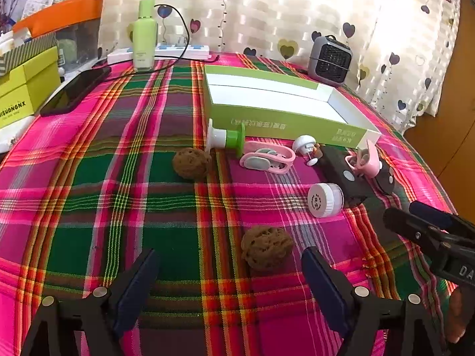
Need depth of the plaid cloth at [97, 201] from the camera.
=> 0.13m
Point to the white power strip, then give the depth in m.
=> [176, 51], 0.38m
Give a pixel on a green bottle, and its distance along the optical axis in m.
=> [144, 34], 0.27m
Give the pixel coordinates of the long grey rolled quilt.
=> I can't tell, because I don't see any long grey rolled quilt.
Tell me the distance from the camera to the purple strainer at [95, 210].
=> There isn't a purple strainer in this view.
